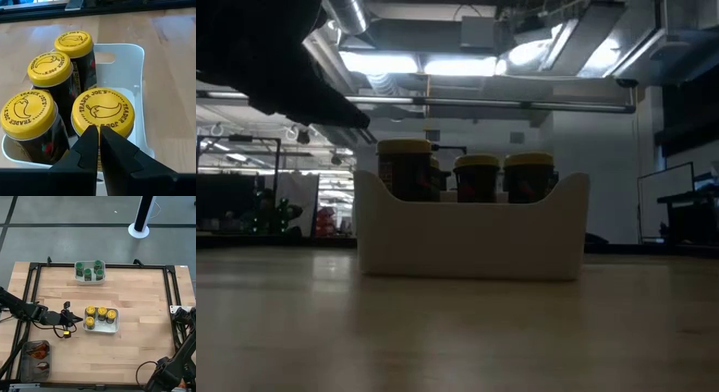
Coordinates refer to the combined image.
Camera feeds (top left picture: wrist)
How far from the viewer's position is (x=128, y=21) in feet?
1.72

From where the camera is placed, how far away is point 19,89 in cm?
34.7

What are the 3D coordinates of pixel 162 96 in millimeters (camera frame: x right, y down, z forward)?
(103, -2, 313)

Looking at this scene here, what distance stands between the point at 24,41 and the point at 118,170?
1.638 feet

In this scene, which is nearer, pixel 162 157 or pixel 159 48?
pixel 162 157

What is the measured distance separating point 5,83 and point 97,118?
298 mm

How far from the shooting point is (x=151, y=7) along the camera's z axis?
55.8 cm

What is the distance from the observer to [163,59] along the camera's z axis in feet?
1.27

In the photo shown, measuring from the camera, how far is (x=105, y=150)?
0.09 m

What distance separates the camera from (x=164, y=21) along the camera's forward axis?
0.51m

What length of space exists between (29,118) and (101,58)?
18.5 centimetres

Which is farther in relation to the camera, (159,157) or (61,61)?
(159,157)

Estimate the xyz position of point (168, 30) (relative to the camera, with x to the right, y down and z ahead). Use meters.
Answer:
(0.167, -0.160, 0.470)

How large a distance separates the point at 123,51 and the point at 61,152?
0.17 metres

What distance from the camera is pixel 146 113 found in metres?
0.29

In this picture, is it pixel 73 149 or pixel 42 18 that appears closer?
pixel 73 149

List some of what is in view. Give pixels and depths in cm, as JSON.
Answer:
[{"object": "white bowl", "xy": [136, 60], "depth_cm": 27.9}]

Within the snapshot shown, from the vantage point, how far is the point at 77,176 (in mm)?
34
